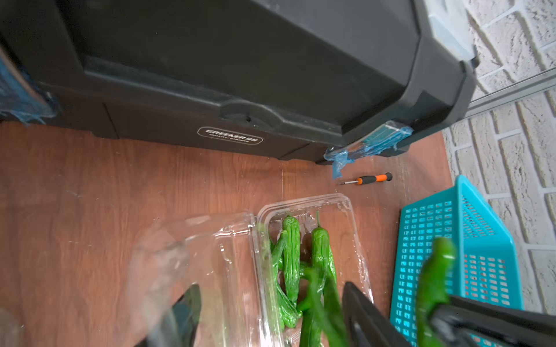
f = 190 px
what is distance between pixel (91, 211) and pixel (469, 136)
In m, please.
0.856 m.
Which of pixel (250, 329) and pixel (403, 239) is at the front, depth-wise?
Pixel (250, 329).
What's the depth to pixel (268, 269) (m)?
0.222 m.
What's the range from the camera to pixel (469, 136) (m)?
0.580 m.
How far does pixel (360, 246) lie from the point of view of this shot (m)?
0.317 m.
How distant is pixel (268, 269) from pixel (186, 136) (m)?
0.159 m.
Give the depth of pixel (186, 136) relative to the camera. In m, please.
0.178 m.
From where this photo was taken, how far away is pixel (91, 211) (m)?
0.161 m.
